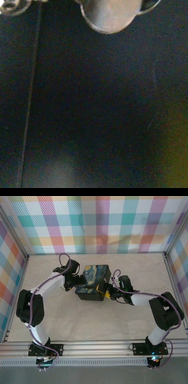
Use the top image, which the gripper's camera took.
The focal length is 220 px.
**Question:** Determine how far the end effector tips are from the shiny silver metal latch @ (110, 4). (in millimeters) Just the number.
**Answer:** 70

